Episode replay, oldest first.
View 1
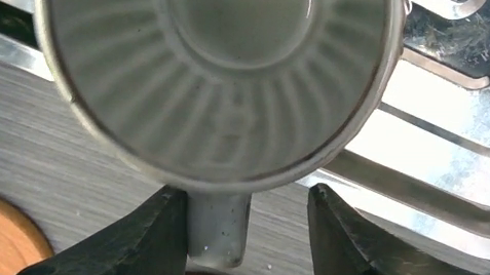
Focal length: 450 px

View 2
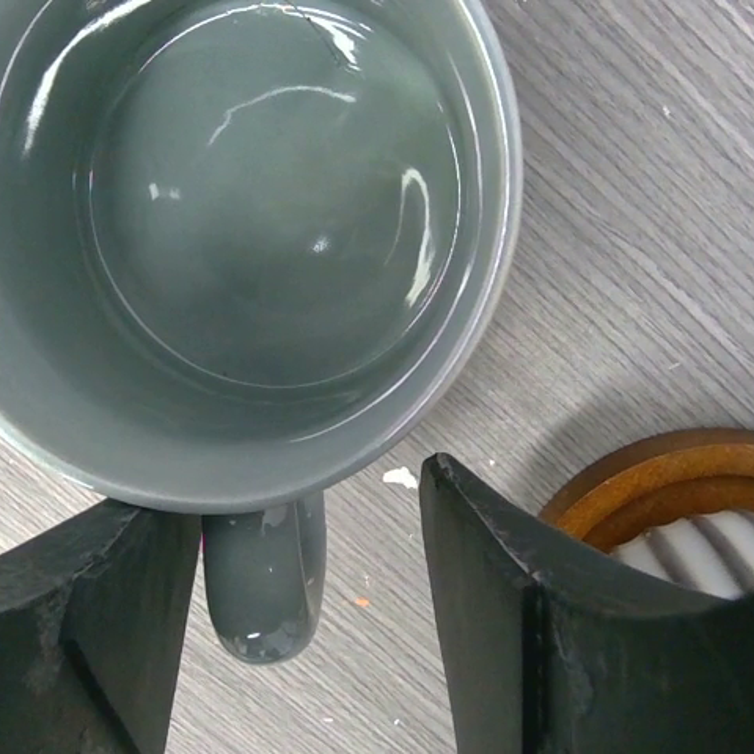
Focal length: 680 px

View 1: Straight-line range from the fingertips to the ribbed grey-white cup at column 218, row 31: 2 inches.
